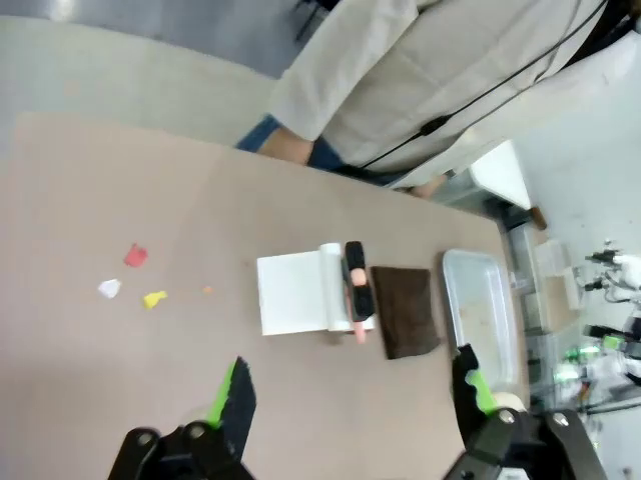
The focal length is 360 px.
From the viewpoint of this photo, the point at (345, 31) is 486 millimetres away.
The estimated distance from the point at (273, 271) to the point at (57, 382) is 296 millimetres.
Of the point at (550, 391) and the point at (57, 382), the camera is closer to the point at (57, 382).
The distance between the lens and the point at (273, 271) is 465 millimetres.
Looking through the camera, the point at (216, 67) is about 1625 millimetres away.
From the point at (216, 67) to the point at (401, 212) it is 1402 millimetres.
